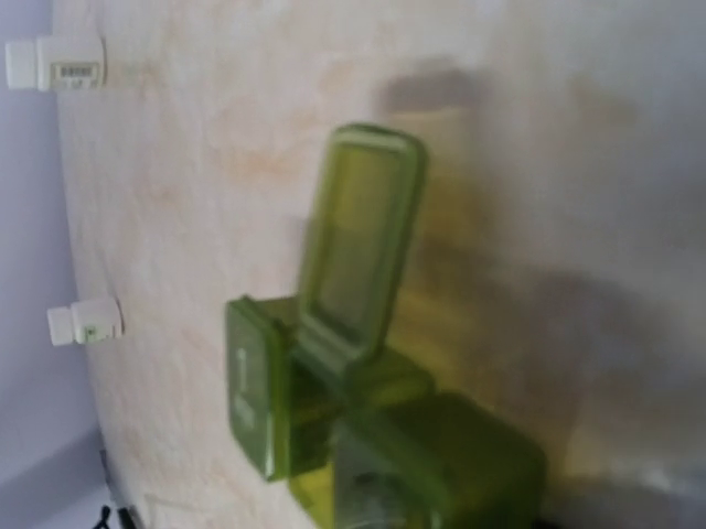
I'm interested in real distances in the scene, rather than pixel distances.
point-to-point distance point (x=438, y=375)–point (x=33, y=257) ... 62.8 centimetres
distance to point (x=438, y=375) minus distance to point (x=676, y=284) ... 4.3 centimetres
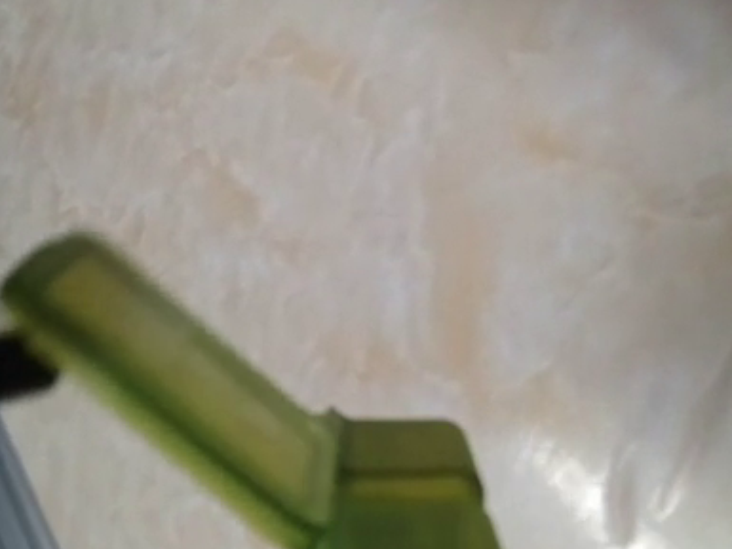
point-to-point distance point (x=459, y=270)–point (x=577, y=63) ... 5.5 centimetres
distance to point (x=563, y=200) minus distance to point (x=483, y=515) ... 9.7 centimetres
